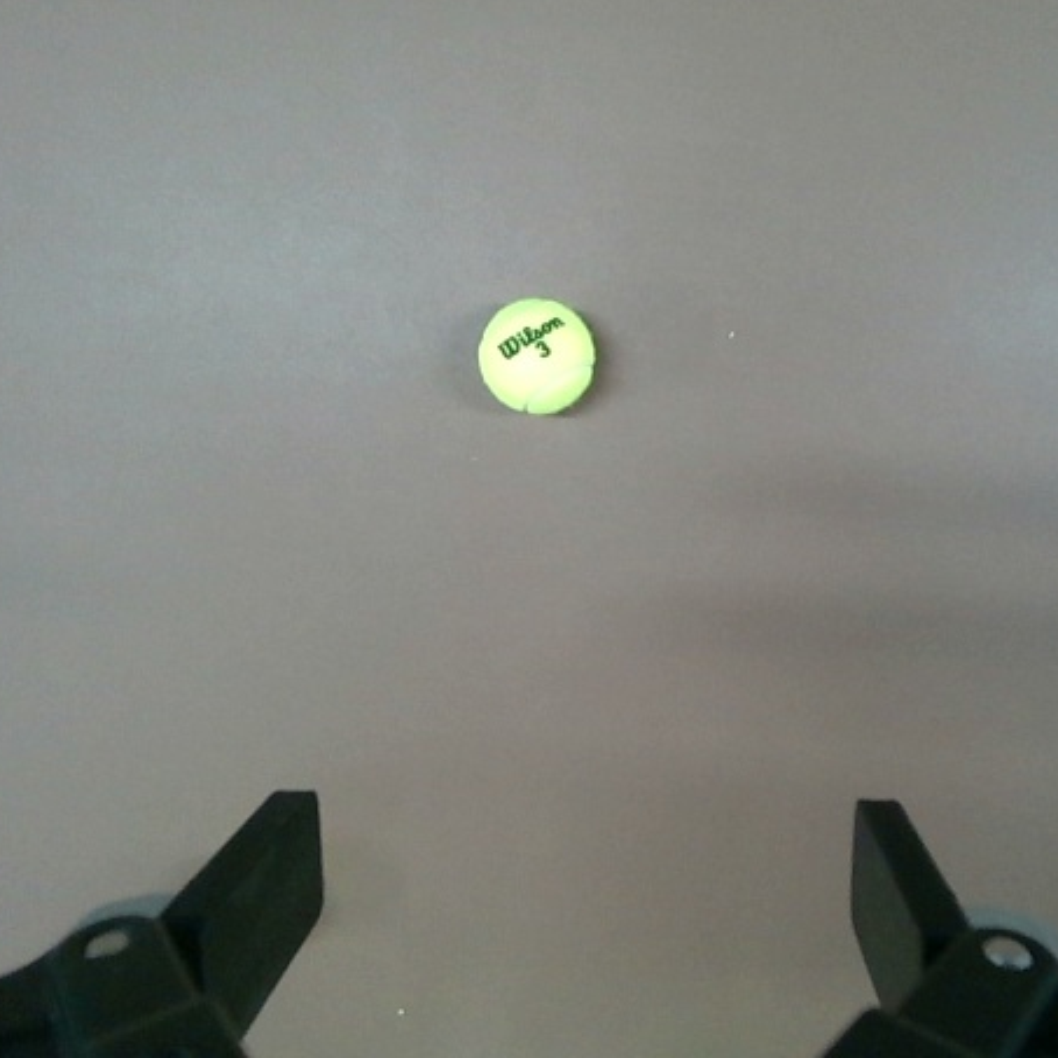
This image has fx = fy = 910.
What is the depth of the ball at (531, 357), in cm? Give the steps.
Real size ≈ 6.7 cm
Endpoints: (479, 357), (594, 357)
Size in pixels = 594 - 479 = 115 px
Distance = focal length * real size / size in pixels = 910 * 6.7 / 115 = 53.0 cm
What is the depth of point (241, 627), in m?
0.604
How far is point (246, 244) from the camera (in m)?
0.568
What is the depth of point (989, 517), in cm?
60.4
